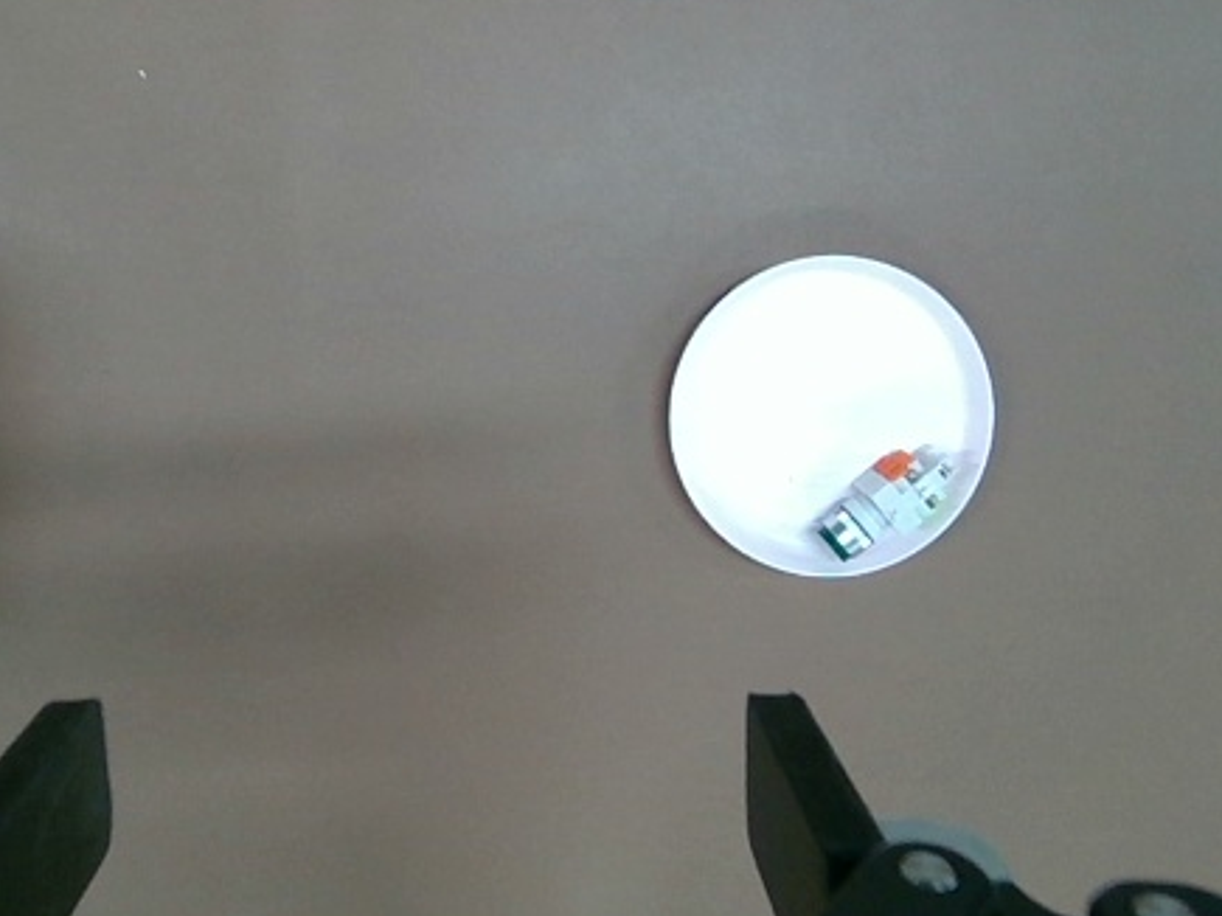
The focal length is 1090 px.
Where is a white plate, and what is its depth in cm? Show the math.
Location: (802, 386)
Edges: (667, 417), (993, 417)
Span in pixels = 993 - 667 = 326 px
Physical span: about 18.7 cm
Distance = focal length * physical span / span in pixels = 1090 * 18.7 / 326 = 62.5 cm
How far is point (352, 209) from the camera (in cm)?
63.7
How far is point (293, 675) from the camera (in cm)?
65.4
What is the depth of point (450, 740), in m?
0.654
